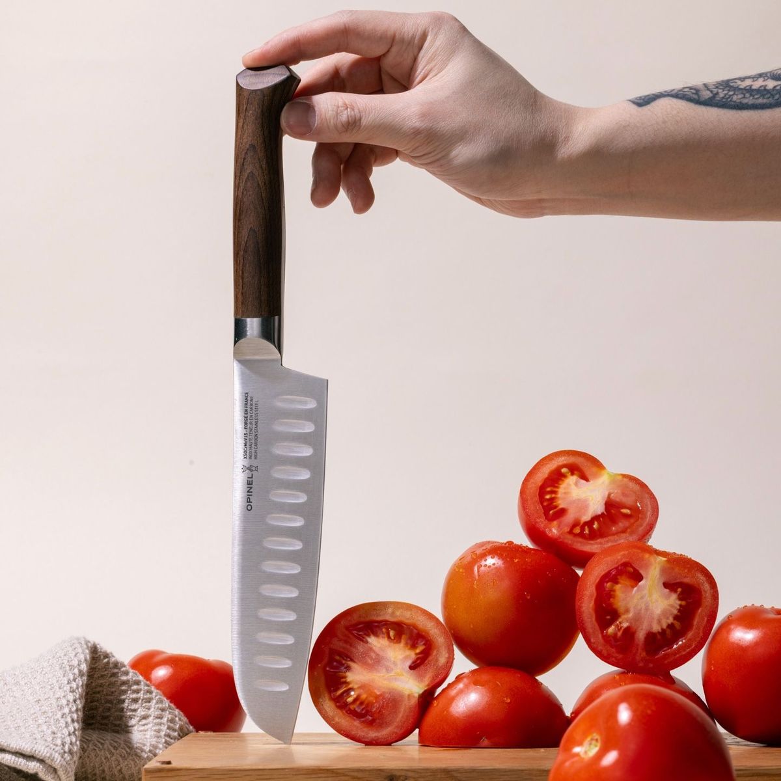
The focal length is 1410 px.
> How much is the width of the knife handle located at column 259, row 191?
Just about 0.023 m.
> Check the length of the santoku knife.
Somewhere around 0.300 m.
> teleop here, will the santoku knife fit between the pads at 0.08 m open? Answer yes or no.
Yes.
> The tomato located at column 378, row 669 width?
The tomato located at column 378, row 669: about 0.066 m.
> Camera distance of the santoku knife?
0.633 m, roughly.
